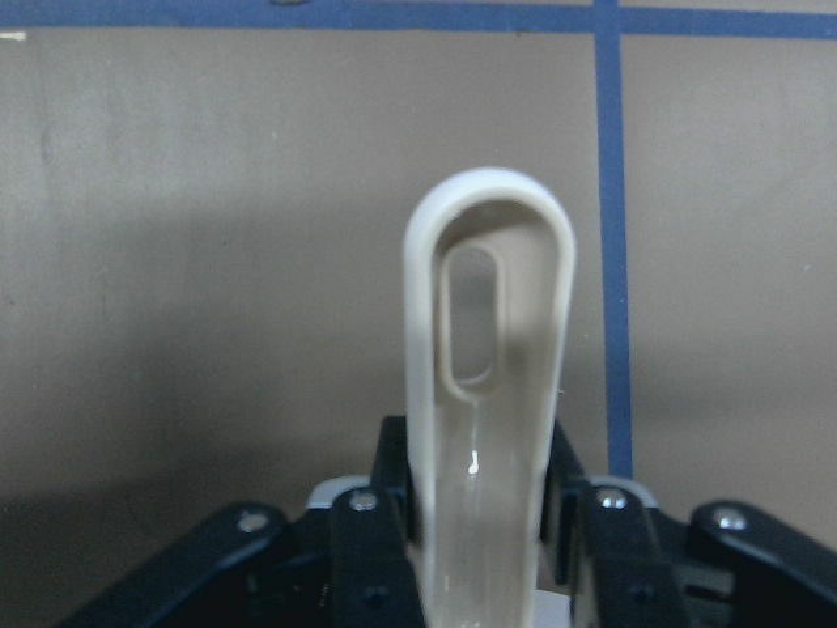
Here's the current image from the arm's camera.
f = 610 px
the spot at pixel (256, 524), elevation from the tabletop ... 10 cm
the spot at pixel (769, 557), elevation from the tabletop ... 12 cm
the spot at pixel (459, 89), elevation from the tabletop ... 0 cm
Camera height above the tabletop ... 20 cm
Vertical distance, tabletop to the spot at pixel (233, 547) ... 11 cm
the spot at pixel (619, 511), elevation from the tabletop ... 11 cm
